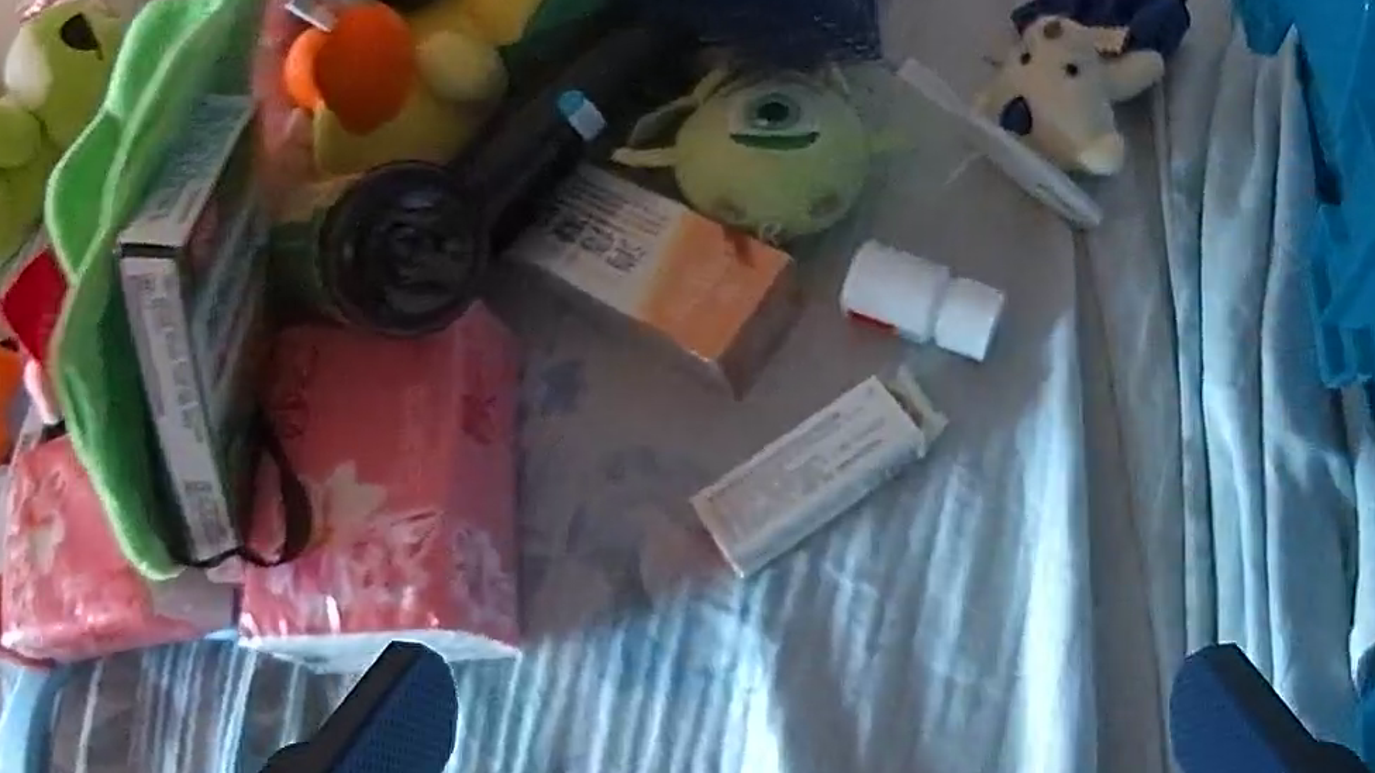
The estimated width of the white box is 3.0 cm.
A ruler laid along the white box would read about 8.1 cm.
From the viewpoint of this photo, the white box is 26.2 cm away.
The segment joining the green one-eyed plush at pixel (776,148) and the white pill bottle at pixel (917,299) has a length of 6.6 cm.
